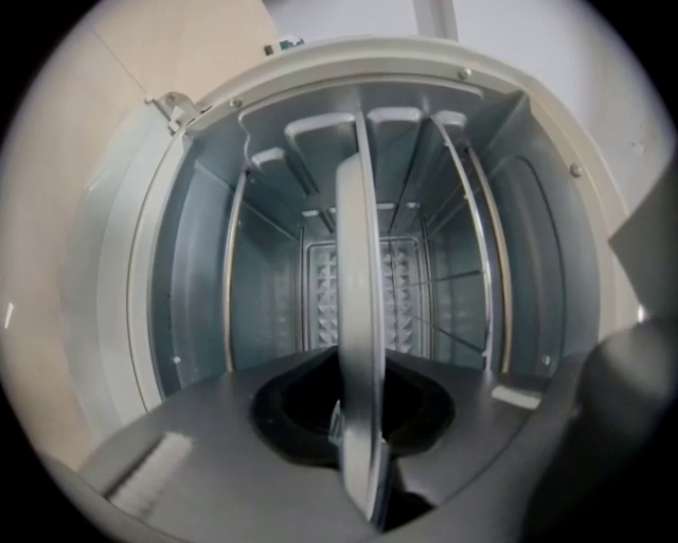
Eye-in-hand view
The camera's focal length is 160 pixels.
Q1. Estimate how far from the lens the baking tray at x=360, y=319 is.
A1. 7.8 cm

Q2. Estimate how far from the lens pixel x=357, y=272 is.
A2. 8.1 cm

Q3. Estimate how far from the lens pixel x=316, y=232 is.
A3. 24.6 cm

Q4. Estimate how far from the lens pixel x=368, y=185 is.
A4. 8.2 cm

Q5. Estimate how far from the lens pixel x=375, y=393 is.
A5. 6.9 cm

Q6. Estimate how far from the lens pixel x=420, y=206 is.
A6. 17.3 cm

